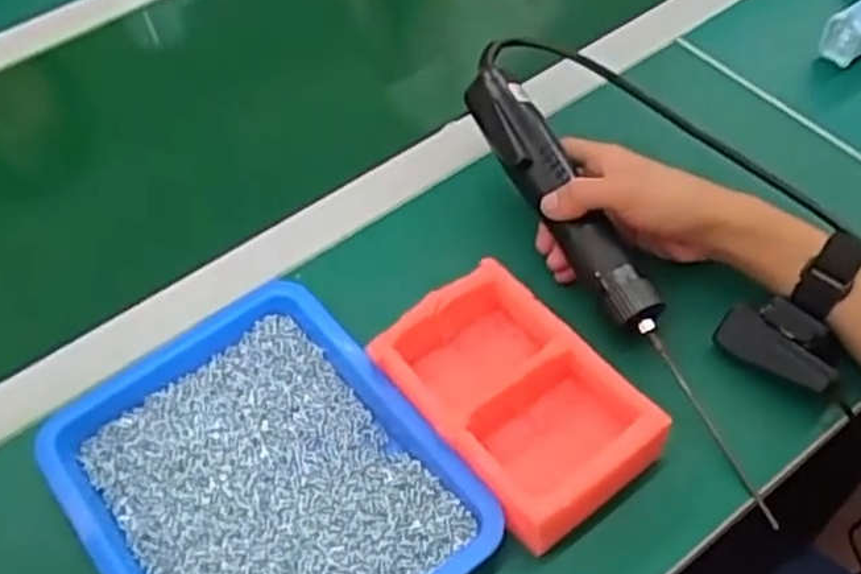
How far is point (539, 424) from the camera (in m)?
0.436
